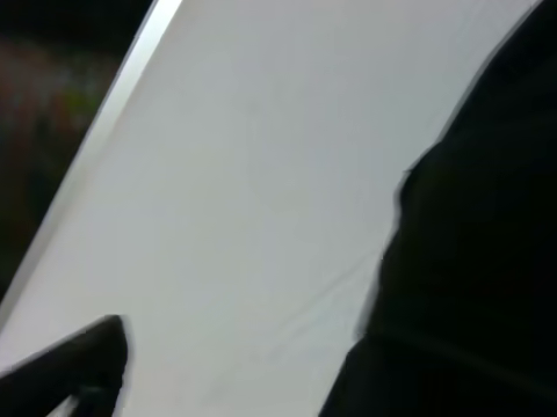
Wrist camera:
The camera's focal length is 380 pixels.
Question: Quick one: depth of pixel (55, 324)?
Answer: 393 millimeters

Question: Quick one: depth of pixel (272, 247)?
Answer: 290 millimeters

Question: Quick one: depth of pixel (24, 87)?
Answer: 1687 millimeters

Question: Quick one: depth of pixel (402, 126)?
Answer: 225 millimeters

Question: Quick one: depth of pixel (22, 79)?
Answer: 1696 millimeters

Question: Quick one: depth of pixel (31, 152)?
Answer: 1617 millimeters

